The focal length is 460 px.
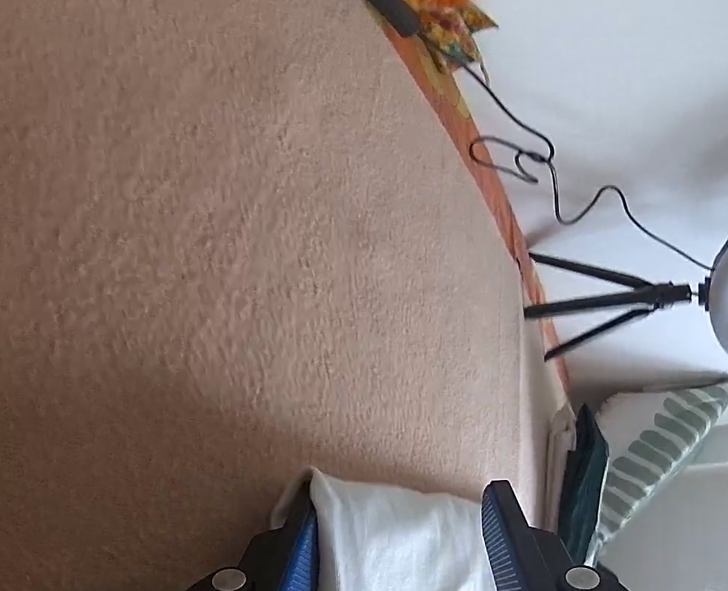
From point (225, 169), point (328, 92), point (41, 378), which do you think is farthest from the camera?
point (328, 92)

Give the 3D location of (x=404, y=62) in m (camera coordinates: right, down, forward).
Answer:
(0.021, -0.142, 0.249)

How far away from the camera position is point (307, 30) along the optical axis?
0.536 feet

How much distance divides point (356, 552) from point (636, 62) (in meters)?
0.388

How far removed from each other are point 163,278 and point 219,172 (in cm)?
3.5

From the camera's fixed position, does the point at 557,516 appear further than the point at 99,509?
Yes

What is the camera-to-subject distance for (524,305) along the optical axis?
0.442m

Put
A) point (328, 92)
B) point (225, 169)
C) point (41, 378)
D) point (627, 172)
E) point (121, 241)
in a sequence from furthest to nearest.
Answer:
point (627, 172)
point (328, 92)
point (225, 169)
point (121, 241)
point (41, 378)

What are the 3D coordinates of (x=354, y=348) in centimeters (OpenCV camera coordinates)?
(-0.3, 1.8, 15.8)

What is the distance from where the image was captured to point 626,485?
779mm

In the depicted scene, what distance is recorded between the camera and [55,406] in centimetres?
6.8

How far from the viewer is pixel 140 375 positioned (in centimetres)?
8.6

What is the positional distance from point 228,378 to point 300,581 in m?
0.051

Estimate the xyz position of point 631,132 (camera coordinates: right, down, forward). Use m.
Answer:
(0.240, -0.163, 0.353)

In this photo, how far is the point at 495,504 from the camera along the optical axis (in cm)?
9.0

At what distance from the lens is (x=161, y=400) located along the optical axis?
8.9 centimetres

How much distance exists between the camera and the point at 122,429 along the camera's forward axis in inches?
3.11

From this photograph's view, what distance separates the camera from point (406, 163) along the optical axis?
0.738 ft

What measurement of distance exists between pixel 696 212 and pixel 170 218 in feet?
1.728

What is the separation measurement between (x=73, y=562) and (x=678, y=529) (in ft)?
5.447

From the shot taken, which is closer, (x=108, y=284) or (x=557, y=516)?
(x=108, y=284)

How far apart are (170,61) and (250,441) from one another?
103 mm

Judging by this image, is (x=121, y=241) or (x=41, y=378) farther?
(x=121, y=241)
